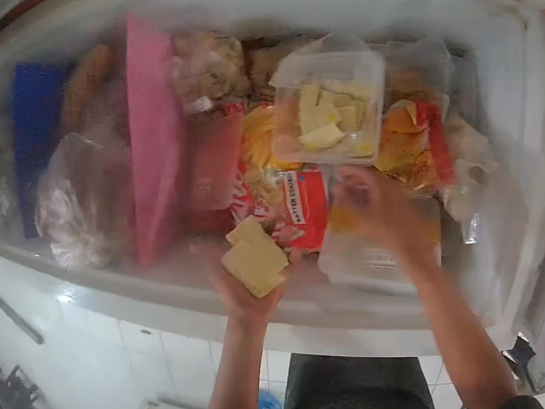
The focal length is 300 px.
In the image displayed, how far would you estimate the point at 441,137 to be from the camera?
440 millimetres

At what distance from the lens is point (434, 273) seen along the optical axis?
30.8cm

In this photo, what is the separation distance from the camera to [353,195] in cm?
36.4

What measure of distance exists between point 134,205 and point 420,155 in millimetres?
505

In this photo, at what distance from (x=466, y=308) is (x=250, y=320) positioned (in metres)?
0.273

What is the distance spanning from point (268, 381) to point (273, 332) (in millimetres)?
1168

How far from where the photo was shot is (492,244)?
16.13 inches

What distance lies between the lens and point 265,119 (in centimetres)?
54.9

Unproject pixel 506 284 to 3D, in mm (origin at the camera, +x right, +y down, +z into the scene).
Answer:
(375, 129, 373)

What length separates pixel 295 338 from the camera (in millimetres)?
460

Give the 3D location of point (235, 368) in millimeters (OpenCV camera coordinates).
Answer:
(-58, 211, 356)

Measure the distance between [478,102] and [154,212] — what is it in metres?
0.660

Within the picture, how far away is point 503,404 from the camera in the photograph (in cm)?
21.0

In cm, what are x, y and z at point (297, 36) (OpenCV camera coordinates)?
(3.9, -38.2, 61.4)

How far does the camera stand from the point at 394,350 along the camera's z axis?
0.410m

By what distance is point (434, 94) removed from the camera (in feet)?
1.464
